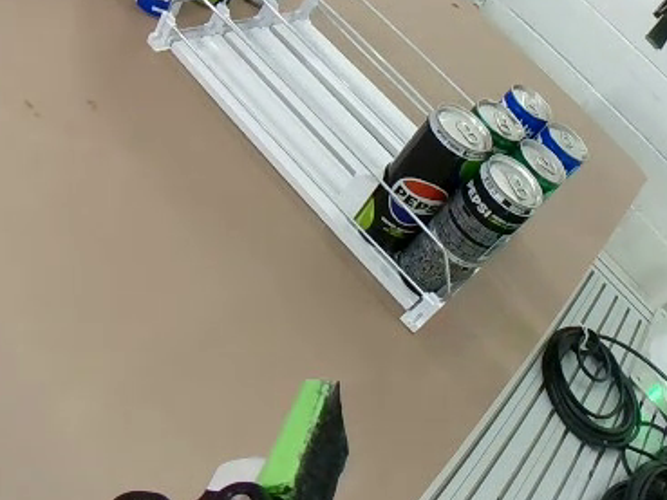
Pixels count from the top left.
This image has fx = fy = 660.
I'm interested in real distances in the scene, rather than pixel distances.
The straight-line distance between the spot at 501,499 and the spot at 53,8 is 68 cm.
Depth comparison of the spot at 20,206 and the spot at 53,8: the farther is the spot at 53,8.
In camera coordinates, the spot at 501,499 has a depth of 67 cm.
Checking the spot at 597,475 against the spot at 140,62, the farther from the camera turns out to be the spot at 597,475.
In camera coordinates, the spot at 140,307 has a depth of 44 cm.
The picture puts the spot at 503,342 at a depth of 60 cm.
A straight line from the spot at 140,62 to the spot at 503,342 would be 43 cm long.
